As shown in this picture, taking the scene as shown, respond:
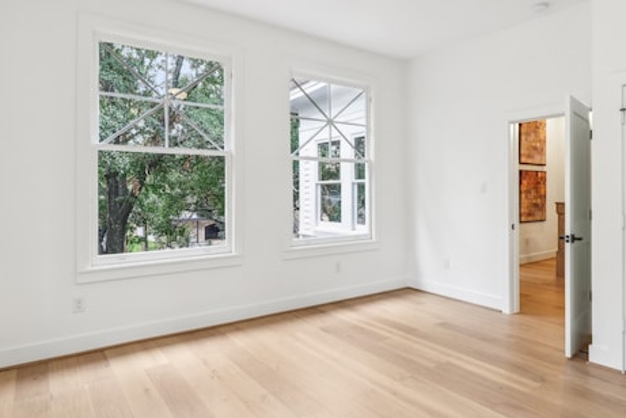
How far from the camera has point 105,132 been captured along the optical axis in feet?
12.3

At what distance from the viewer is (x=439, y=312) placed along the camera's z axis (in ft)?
14.4

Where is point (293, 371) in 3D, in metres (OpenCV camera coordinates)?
(-0.13, 1.18, 3.08)

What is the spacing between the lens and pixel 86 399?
2.79 meters

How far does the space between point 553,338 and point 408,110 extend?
3.26 meters

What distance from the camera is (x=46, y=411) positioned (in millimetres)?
2660

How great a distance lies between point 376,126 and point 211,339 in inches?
124

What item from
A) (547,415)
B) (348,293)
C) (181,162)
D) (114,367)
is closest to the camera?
(547,415)

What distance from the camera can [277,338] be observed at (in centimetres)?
375

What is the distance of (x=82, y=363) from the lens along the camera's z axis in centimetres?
337

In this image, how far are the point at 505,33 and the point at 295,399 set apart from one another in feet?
13.4

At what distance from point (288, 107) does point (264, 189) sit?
0.93 m

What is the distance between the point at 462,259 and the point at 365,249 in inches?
45.8

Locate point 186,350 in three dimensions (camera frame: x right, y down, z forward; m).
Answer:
(-1.02, 1.16, 3.54)

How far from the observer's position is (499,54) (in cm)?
435

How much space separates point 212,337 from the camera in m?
3.84

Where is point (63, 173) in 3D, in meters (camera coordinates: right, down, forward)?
(-1.96, -0.29, 3.49)

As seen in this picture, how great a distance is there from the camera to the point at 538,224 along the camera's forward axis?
7.18 metres

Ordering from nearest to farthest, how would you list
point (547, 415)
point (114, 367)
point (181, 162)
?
1. point (547, 415)
2. point (114, 367)
3. point (181, 162)

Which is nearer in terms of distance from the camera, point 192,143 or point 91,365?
point 91,365

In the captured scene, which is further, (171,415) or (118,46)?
(118,46)

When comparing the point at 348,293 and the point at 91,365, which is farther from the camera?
the point at 348,293

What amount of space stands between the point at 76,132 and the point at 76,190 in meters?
0.47
